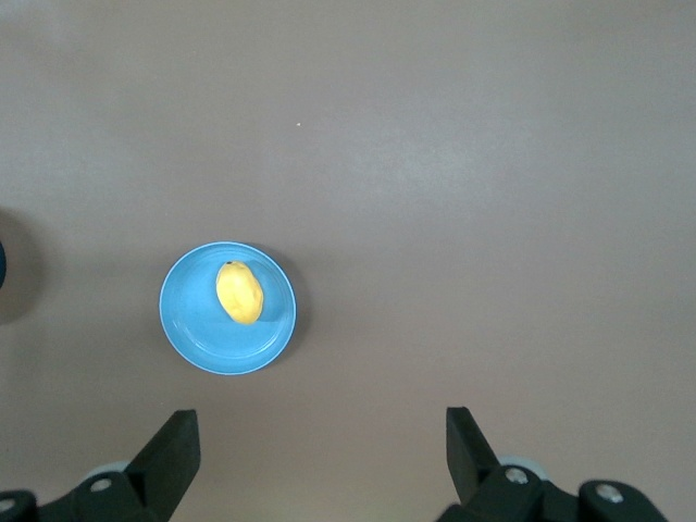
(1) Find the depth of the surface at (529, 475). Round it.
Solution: Around 10 cm.
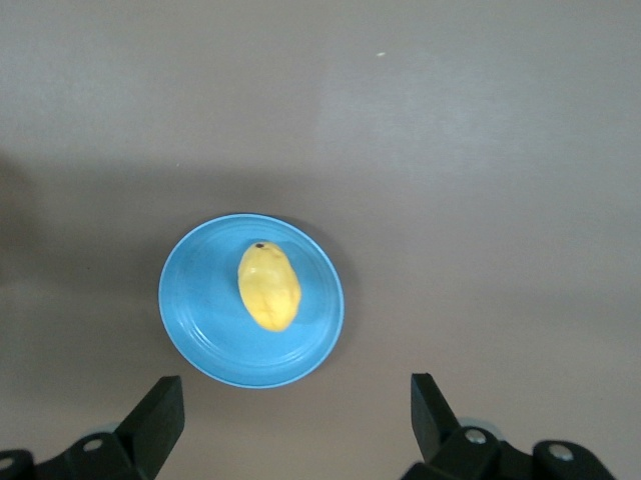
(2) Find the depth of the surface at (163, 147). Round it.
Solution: Around 40 cm.
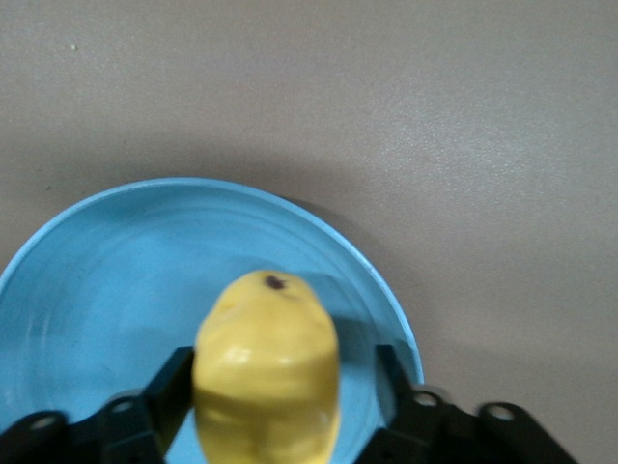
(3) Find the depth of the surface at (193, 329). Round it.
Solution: Around 18 cm.
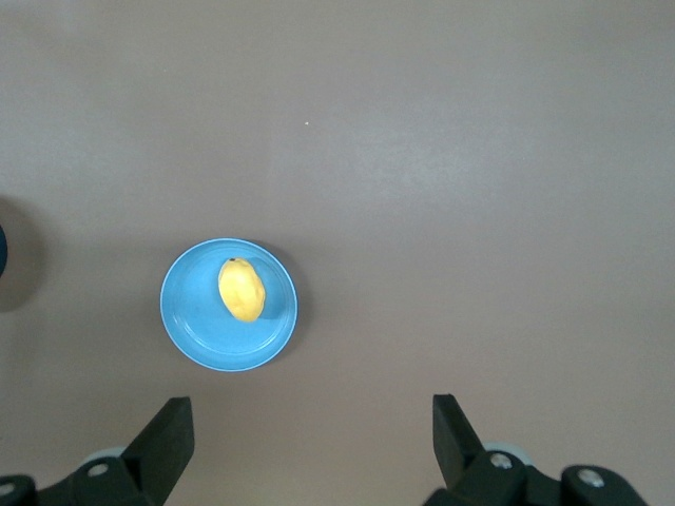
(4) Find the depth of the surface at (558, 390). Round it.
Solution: Around 63 cm.
